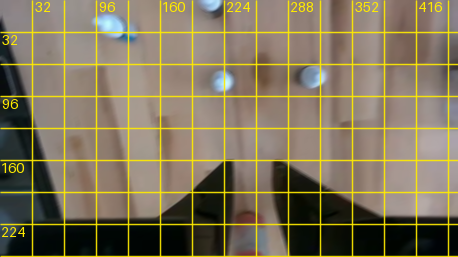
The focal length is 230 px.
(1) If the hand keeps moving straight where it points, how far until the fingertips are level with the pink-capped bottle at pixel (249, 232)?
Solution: 8.1 centimetres
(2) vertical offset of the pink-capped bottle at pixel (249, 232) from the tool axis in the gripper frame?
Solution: Down 11.9 centimetres
